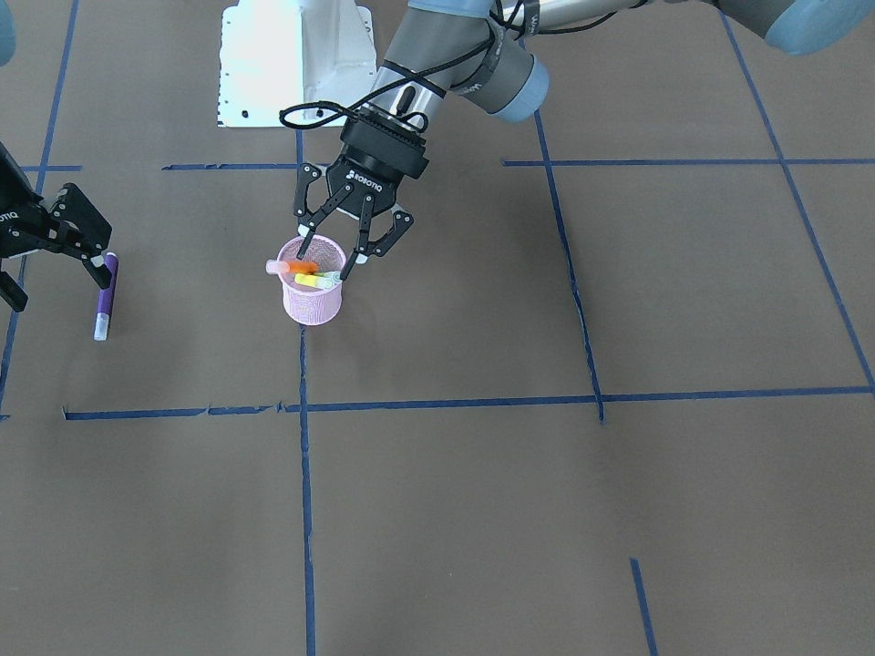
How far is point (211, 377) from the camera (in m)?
0.85
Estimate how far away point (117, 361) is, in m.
0.85
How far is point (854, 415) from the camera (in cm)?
87.2
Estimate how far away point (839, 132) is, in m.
1.08
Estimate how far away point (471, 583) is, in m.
0.75
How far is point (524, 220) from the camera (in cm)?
97.3
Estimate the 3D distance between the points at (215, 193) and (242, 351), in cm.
26.7
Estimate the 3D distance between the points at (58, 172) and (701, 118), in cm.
106.0
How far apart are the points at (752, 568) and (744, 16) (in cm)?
68.1
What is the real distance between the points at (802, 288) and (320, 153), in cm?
76.2
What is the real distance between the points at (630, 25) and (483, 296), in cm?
65.3
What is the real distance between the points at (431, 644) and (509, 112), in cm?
61.7
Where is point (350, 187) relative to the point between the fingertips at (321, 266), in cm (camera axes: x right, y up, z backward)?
3.4, 8.1, 4.7
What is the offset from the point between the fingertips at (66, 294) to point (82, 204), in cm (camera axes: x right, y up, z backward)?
4.4, 7.5, 6.6
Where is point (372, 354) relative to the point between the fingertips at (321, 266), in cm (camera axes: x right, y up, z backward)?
6.5, -10.7, -14.6
